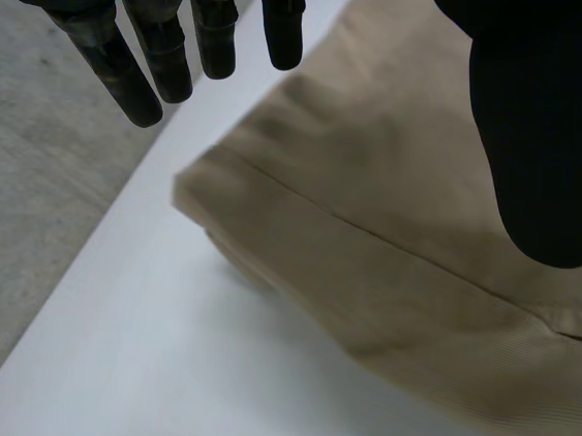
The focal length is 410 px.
Input: What is the distance between the camera and the spot at pixel (257,36)?
Output: 55.4cm
Input: distance camera the spot at pixel (8,177)
Output: 44.1cm
Input: How far away does the spot at pixel (186,133) sit from the point where this was shot?
Output: 50.0cm
